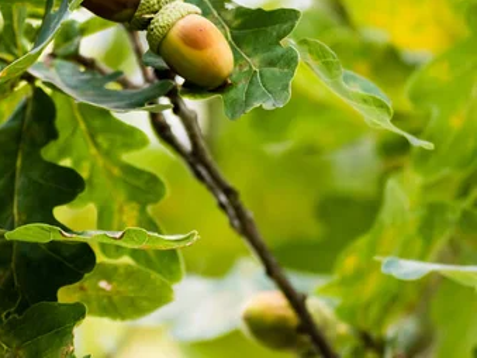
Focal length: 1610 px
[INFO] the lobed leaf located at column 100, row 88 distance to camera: 18.2 inches.
